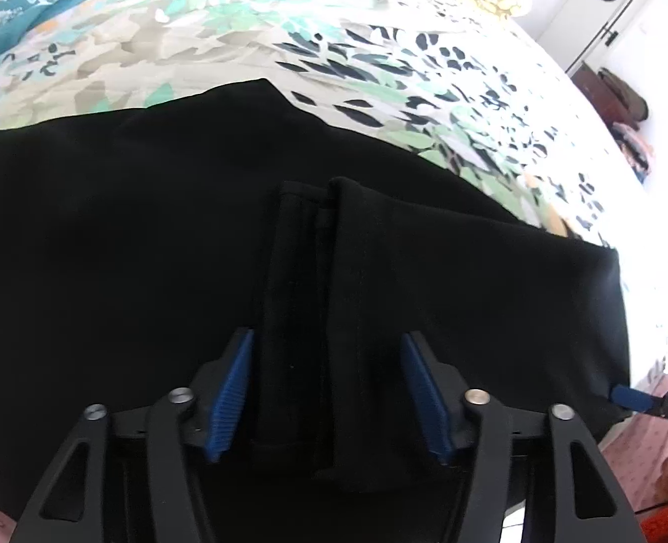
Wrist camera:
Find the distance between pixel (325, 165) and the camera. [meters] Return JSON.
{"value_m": 0.171}
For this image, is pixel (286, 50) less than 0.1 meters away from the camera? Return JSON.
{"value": false}
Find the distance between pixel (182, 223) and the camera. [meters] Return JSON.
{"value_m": 0.131}
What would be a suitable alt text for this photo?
Black gripper fingers with blue pads reach toward a fold in a black piece of fabric spread on a leaf-patterned cover.
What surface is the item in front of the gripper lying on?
A bed with a patterned cover
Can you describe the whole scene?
A large piece of black fabric, with a raised fold near the middle, lies on a light cover printed with green, beige and dark leaves. Black gripper fingers with ridged blue pads come in from the bottom of the view, on either side of the fold. In the top right corner, part of a white wall and some brownish items can be seen in the background.
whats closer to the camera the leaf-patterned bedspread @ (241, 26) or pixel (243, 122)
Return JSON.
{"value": "pixel (243, 122)"}
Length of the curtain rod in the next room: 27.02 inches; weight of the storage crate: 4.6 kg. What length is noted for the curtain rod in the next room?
The curtain rod in the next room is noted as 27.02 inches long.
